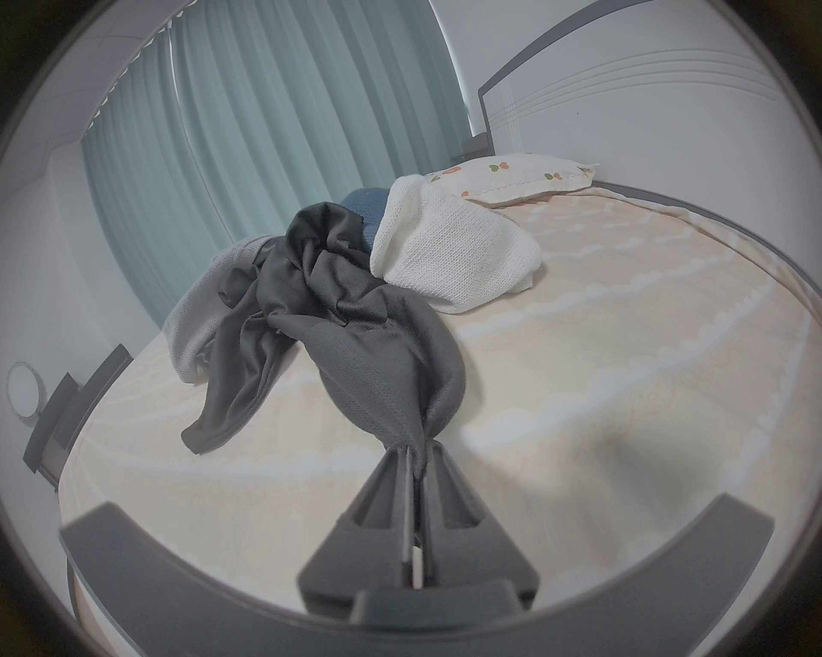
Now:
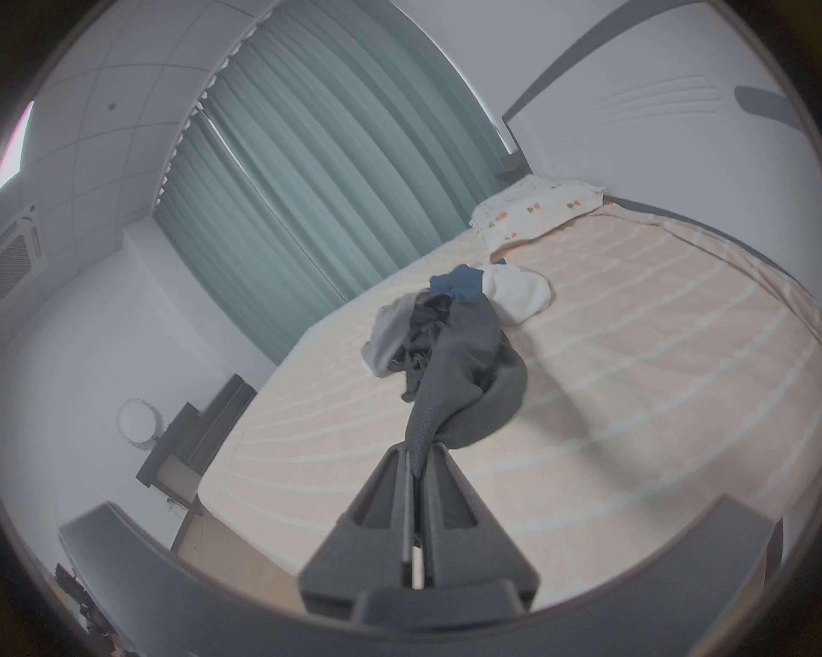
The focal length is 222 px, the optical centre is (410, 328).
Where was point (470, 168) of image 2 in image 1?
[426, 144]
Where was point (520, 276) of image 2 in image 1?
[481, 211]
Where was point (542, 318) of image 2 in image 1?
[524, 307]
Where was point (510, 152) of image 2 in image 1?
[475, 134]
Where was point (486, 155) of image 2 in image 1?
[447, 135]
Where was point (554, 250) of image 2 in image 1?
[525, 218]
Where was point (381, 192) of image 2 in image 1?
[315, 145]
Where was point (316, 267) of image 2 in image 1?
[221, 224]
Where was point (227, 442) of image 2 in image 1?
[83, 432]
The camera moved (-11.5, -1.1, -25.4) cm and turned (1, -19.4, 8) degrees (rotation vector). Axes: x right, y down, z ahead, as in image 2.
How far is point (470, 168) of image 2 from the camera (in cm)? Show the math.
In image 1: (426, 144)
Lens distortion: too large to triangulate
Depth by eye ≈ 128.5 cm
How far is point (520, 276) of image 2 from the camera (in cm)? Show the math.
In image 1: (481, 211)
Lens distortion: too large to triangulate
Depth by eye ≈ 40.3 cm
